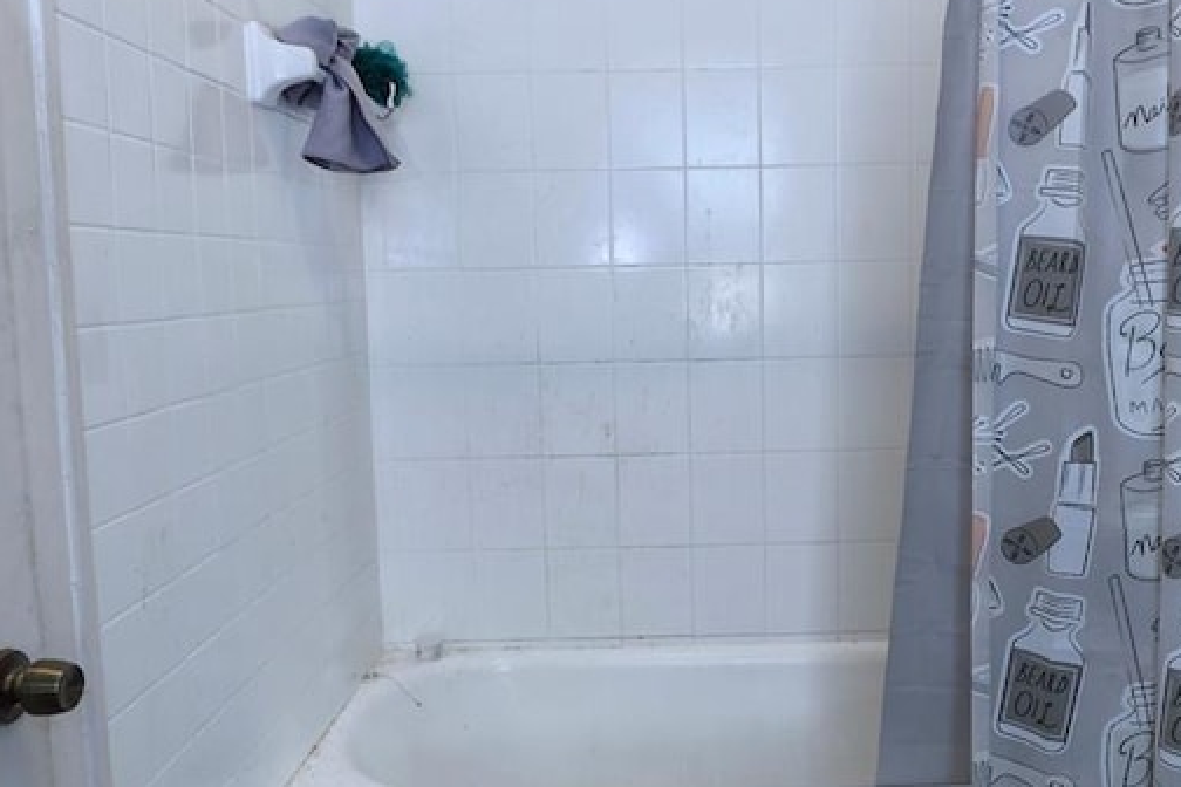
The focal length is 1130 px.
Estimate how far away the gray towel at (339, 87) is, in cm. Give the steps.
Edges: (325, 18), (347, 174)
Physical size: about 24.5 cm
Size in the image = sqrt((347 - 325)^2 + (174 - 18)^2) = 158 px
Distance from the camera = focal length * physical size / size in the image = 1130 * 24.5 / 158 = 175.2 cm
